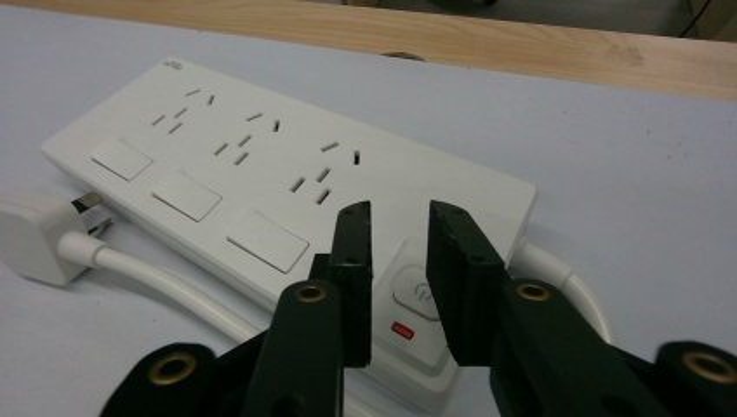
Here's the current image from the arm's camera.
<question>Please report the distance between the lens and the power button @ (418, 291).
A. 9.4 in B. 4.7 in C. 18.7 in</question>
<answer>B</answer>
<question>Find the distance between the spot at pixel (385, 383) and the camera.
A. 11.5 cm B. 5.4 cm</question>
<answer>A</answer>
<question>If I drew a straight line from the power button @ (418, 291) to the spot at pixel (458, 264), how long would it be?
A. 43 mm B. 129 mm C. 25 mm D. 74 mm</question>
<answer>A</answer>
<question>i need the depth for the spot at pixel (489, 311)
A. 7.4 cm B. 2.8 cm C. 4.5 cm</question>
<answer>A</answer>
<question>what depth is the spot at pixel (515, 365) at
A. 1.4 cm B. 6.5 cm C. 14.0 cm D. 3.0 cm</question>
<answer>B</answer>
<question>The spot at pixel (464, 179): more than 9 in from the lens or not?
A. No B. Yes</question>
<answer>A</answer>
